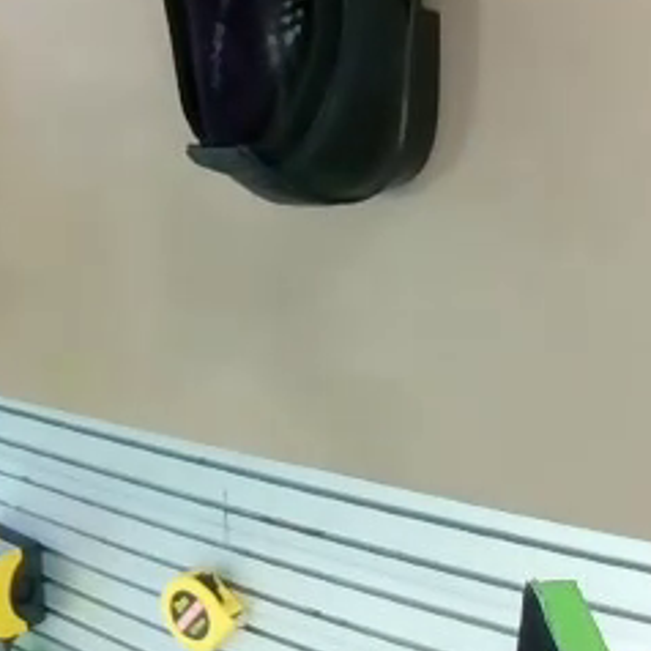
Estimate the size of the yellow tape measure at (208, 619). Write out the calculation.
Physical span ≈ 5.9 cm
Edges: (172, 583), (228, 639)
Span in pixels = √((228 − 172)² + (639 − 583)²) = 79 px
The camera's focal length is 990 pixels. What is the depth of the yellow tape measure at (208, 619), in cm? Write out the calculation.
Distance from the camera = focal length × physical span ÷ span in pixels = 990 × 5.9 ÷ 79 = 73.9 cm
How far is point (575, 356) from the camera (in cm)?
36.9
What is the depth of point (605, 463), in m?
0.369
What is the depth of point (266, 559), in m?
0.680
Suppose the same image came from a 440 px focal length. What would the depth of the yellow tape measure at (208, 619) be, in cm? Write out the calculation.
Distance from the camera = focal length × physical span ÷ span in pixels = 440 × 5.9 ÷ 79 = 32.9 cm
